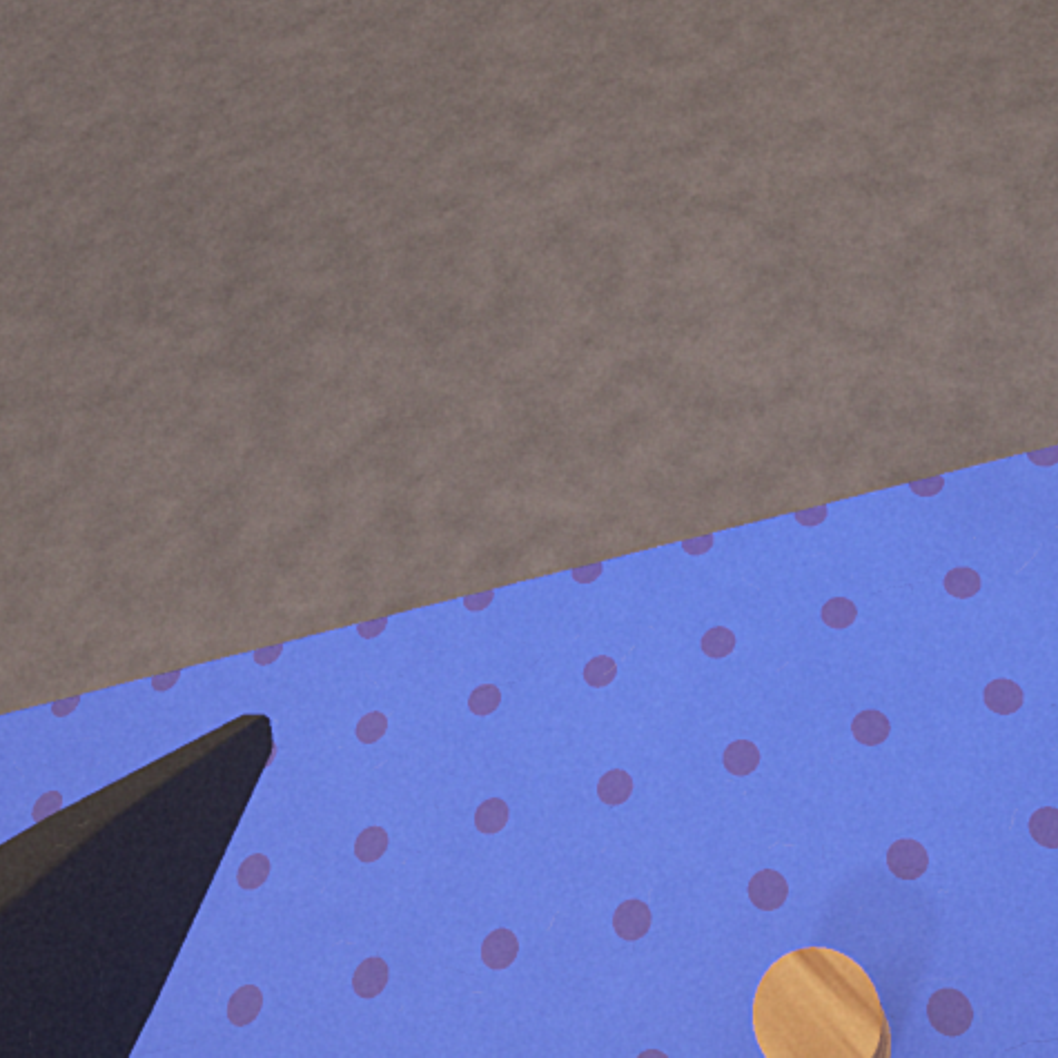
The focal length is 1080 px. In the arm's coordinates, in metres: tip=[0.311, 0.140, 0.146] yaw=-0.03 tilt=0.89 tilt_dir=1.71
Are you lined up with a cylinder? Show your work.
Cylinder: at (818, 1010)
Where the gripper would land if lowered vertically: (825, 979)
Offset right in the picture ≈ -0.003 m
Offset up in the picture ≈ -0.007 m
Picture right, in the arm's axes = (cos(yaw), sin(yaw)) = (cos(-0.03), sin(-0.03)) = (1.000, -0.030)
Picture up, in the arm's axes = (-sin(yaw), cos(yaw)) = (0.030, 1.000)
Move = offset right × picture right + offset up × picture up = -0.003 × (1.000, -0.030) + (-0.007) × (0.030, 1.000) = (-0.003, -0.007) m
New position = tip + move = (0.311, 0.140) + (-0.003, -0.007) = (0.308, 0.133) m
Distance to move = √((-0.003)² + (-0.007)²) = 0.008 m
Lined up (within 0.02 m)? 0.008 < 0.02, so yes
